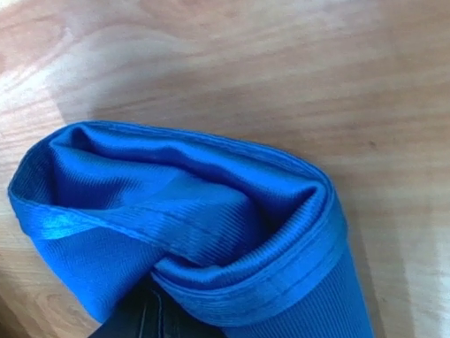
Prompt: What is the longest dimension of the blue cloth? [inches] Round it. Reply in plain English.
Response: 3 inches end to end.

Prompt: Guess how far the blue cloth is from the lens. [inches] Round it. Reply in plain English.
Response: The depth is 4 inches.

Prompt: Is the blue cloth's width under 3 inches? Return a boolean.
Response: True

